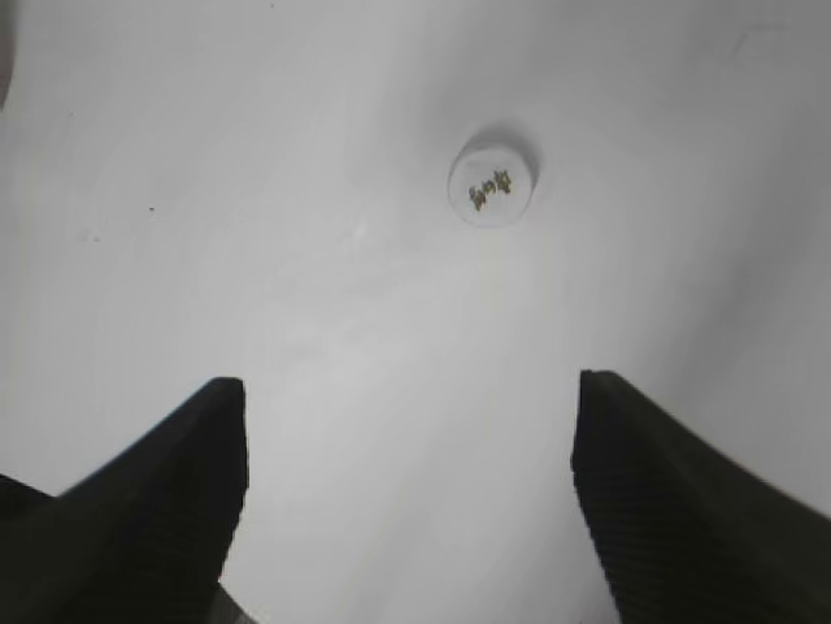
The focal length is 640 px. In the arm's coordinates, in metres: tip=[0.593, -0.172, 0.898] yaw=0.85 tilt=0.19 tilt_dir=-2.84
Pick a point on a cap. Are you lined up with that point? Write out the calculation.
Cap: pixel (491, 190)
Spot straight below the gripper: (459, 249)
Offset right in the image ≈ 0.012 m
Offset up in the image ≈ 0.025 m
Image right, in the arm's axes = (cos(yaw), sin(yaw)) = (cos(0.85), sin(0.85)) = (0.660, 0.751)
Image up, in the arm's axes = (-sin(yaw), cos(yaw)) = (-0.751, 0.660)
Move = offset right * image right + offset up * image up = 0.012 * (0.660, 0.751) + 0.025 * (-0.751, 0.660) = (-0.011, 0.026) m
Target = tip + move = (0.593, -0.172) + (-0.011, 0.026) = (0.582, -0.146) m
Distance to move = sqrt((-0.011)^2 + 0.026^2) = 0.028 m
Lined up (within 0.02 m)? 0.028 >= 0.02, so no
